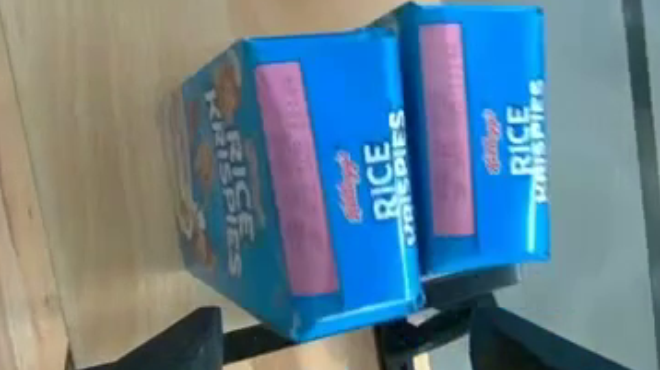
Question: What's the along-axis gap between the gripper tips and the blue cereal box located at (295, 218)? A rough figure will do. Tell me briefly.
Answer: Something like 33 mm.

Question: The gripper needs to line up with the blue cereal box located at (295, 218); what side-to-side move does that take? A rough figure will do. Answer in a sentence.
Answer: It comes to 11 mm left.

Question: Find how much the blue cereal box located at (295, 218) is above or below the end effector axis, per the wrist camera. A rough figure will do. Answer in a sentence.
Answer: Move 10 mm up.

